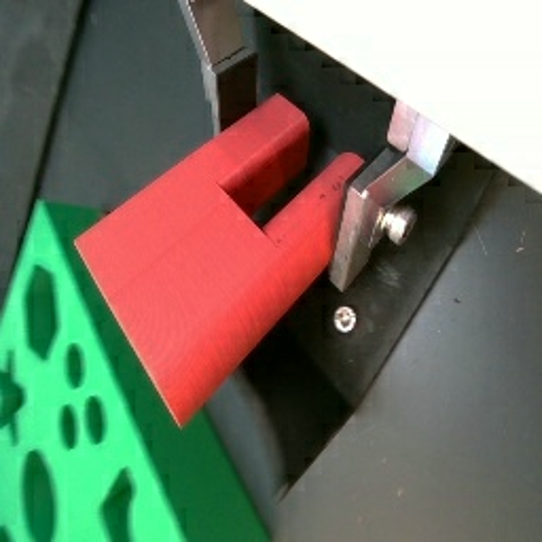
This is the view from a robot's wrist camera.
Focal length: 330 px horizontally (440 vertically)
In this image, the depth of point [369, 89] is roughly 13 centimetres.
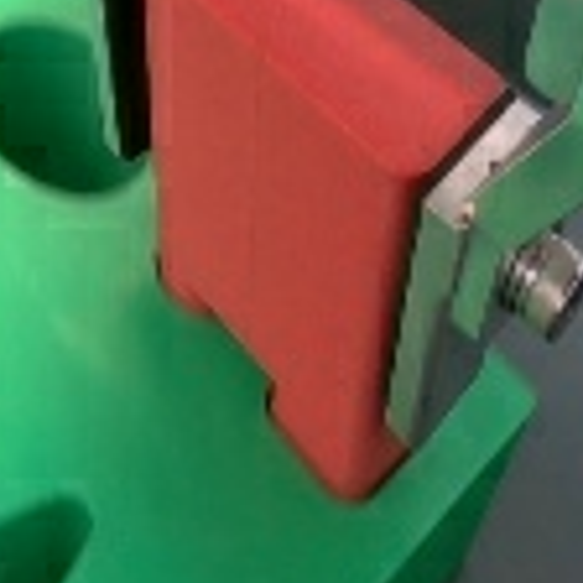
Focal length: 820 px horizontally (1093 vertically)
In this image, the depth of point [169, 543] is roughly 14 centimetres.
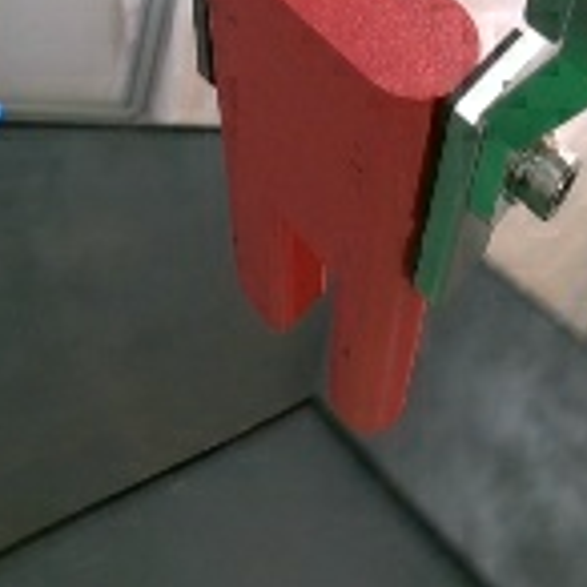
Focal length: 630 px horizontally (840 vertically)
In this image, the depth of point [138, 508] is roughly 47 centimetres.
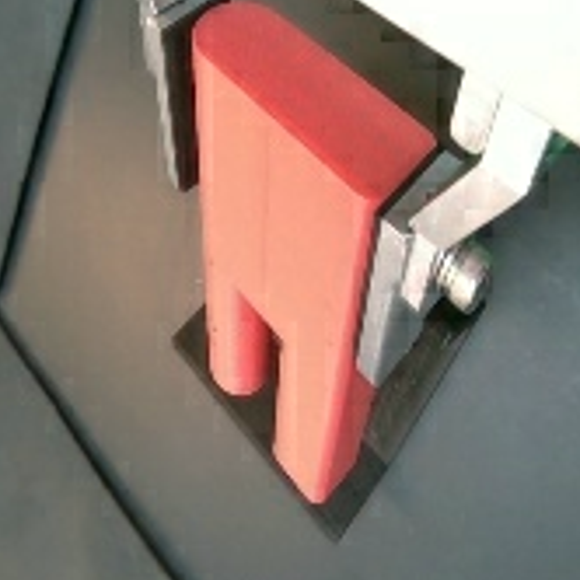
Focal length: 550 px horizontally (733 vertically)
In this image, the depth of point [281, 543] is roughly 32 centimetres.
